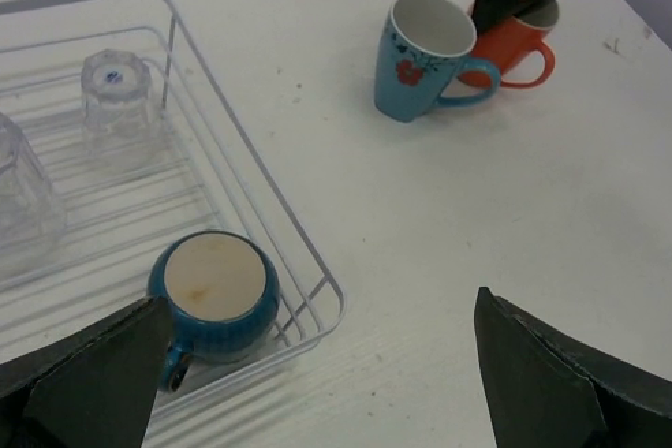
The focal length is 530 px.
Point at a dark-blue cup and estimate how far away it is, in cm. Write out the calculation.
Location: (411, 92)
Edge pixels: (378, 66), (475, 40)
Size in the image = √((475 - 378)² + (66 - 40)²) = 100 px
Real size ≈ 9.0 cm
Depth = focal length × real size / size in the image = 530 × 9.0 / 100 = 47.7 cm
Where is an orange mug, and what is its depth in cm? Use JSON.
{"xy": [518, 37], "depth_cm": 51.4}
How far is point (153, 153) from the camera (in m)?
0.460
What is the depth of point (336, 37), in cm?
58.6
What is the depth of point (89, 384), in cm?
10.6
